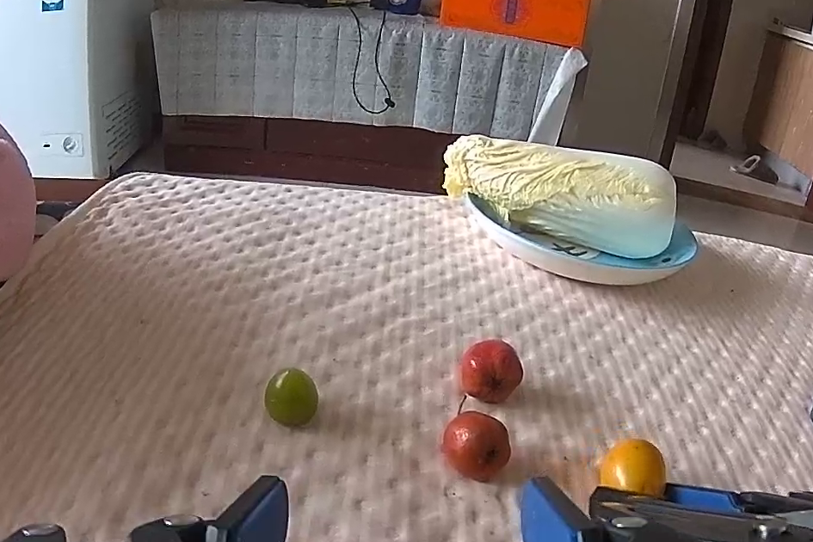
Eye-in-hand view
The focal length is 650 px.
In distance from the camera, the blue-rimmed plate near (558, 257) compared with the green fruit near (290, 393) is farther.
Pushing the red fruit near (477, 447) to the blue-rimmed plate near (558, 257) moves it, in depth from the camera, farther
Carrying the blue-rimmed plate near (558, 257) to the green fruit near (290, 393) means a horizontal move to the left in the frame.
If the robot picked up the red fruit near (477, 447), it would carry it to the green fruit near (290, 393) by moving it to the left in the frame.
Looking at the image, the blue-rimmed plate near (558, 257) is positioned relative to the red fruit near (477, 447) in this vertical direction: up.
